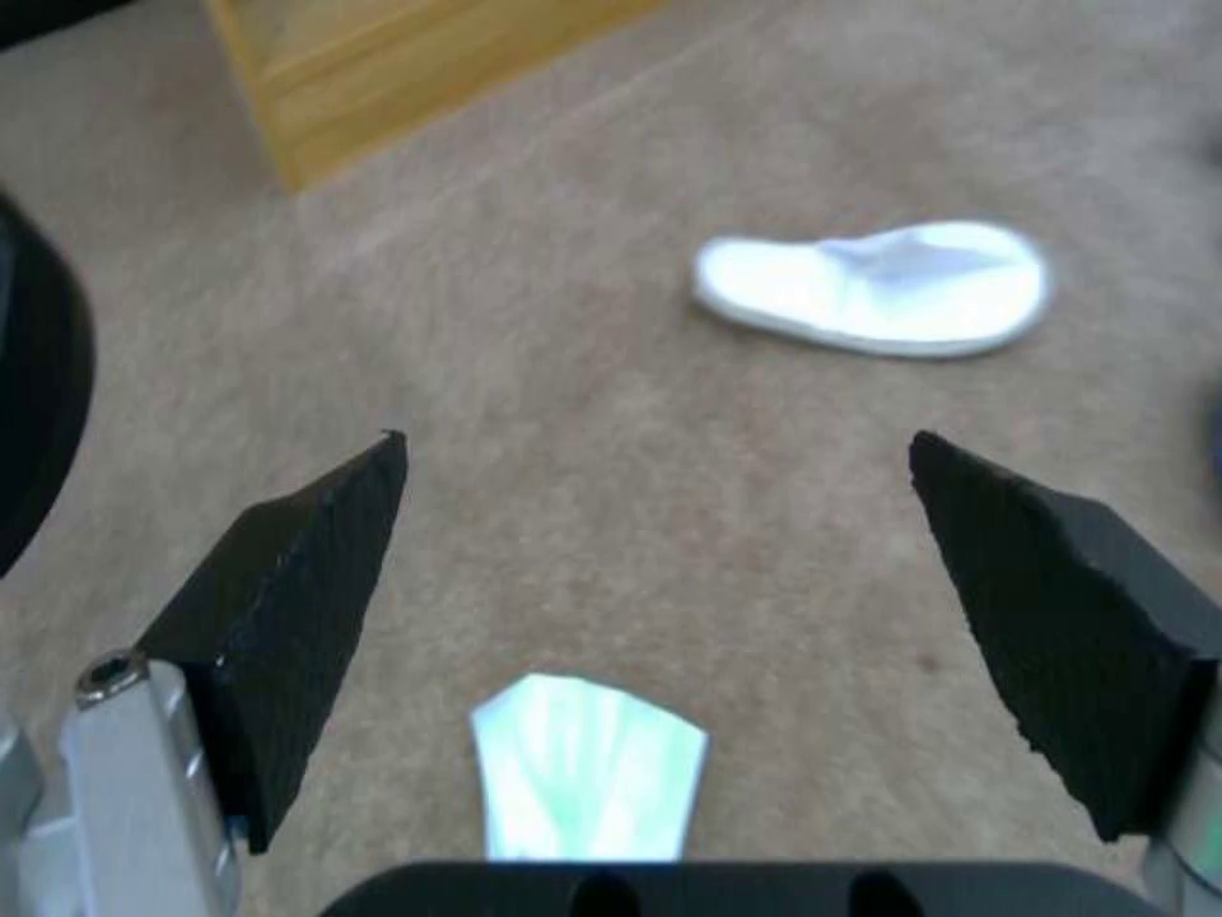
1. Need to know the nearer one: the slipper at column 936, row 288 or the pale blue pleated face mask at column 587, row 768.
pale blue pleated face mask
